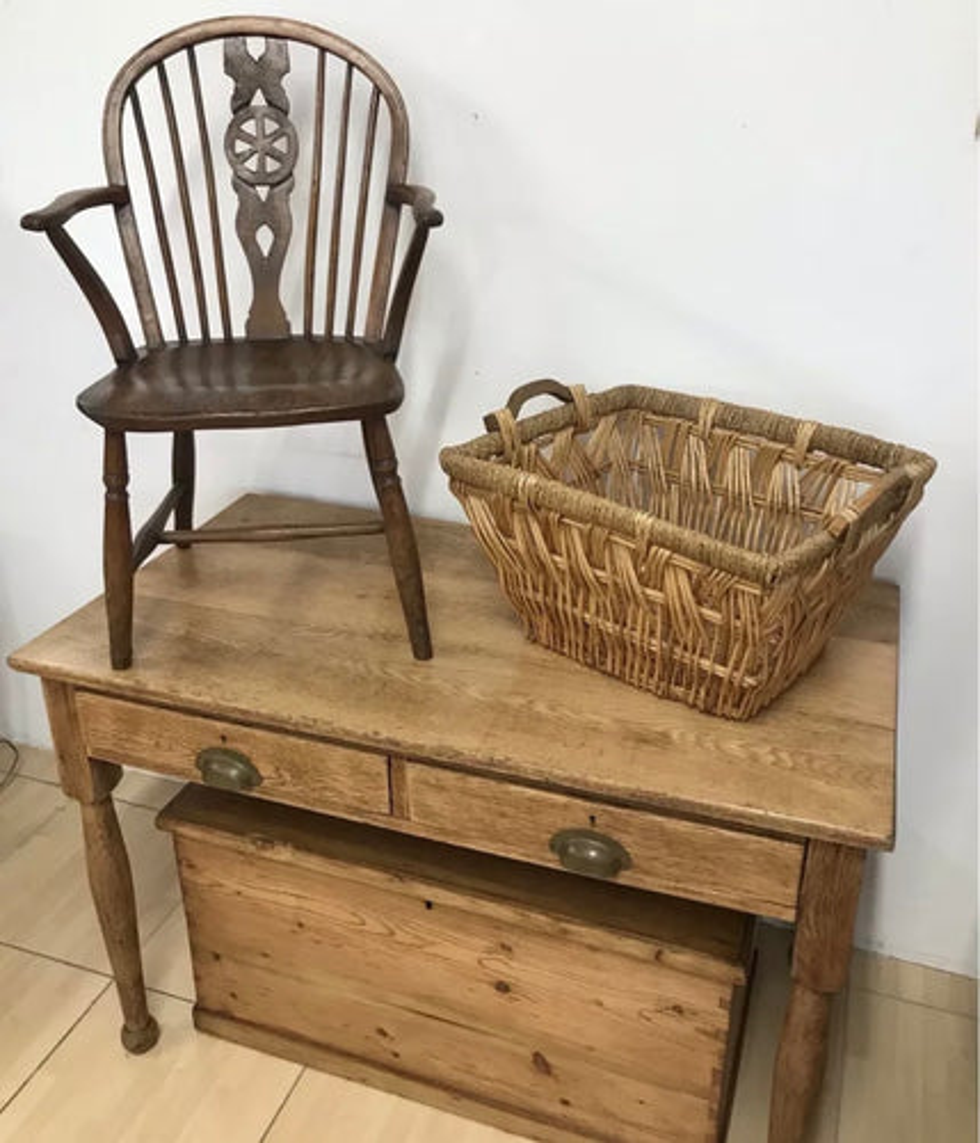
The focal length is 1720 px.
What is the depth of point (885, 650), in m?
2.299
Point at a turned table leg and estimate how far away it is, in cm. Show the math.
Pixel: (103, 865)
Endpoints: (62, 686), (149, 1048)
Size in pixels = √((149 − 62)² + (1048 − 686)²) = 372 px
Physical size ≈ 52.3 cm
Depth = focal length × physical size ÷ size in pixels = 1720 × 52.3 ÷ 372 = 241.8 cm
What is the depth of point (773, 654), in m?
2.083
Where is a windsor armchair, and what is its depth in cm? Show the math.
Pixel: (261, 286)
Endpoints: (124, 666), (261, 21)
Size in pixels = √((261 − 124)² + (666 − 21)²) = 659 px
Physical size ≈ 95.1 cm
Depth = focal length × physical size ÷ size in pixels = 1720 × 95.1 ÷ 659 = 248.2 cm
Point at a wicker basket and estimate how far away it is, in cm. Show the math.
Pixel: (681, 533)
Endpoints: (462, 501), (878, 556)
Size in pixels = √((878 − 462)² + (556 − 501)²) = 420 px
Physical size ≈ 52.9 cm
Depth = focal length × physical size ÷ size in pixels = 1720 × 52.9 ÷ 420 = 216.6 cm
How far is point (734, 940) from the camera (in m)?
2.216
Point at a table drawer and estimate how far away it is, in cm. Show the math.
Pixel: (631, 828)
Endpoints: (407, 792), (796, 883)
Size in pixels = √((796 − 407)² + (883 − 792)²) = 400 px
Physical size ≈ 48.5 cm
Depth = focal length × physical size ÷ size in pixels = 1720 × 48.5 ÷ 400 = 208.6 cm
